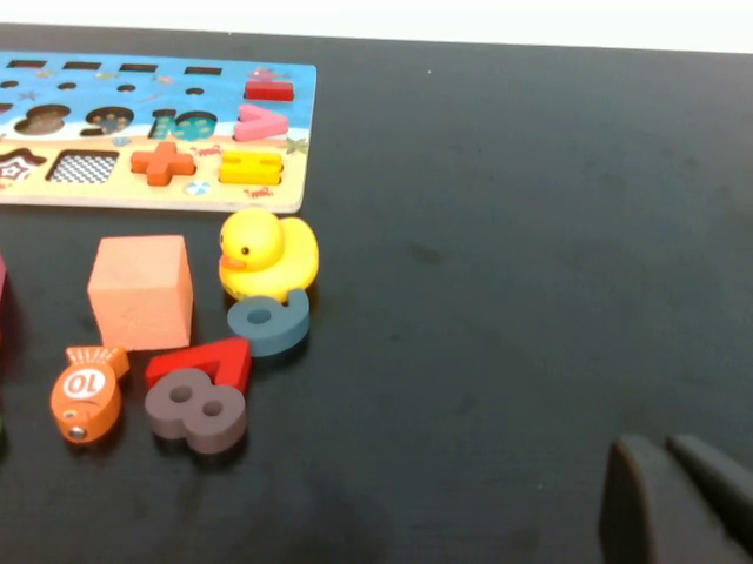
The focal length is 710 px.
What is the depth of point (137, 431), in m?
0.263
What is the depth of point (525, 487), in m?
0.253
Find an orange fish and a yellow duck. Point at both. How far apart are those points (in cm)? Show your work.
Orange fish: at (85, 400), depth ≈ 25.9 cm
Yellow duck: at (271, 253), depth ≈ 29.7 cm
Gap across the image ≈ 8.3 cm
Depth gap = 29.7 - 25.9 = 3.8 cm
Straight-line distance = √(gap across the image² + depth gap²) = √(8.3² + 3.8²) = 9.1 cm
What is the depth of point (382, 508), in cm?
24.4
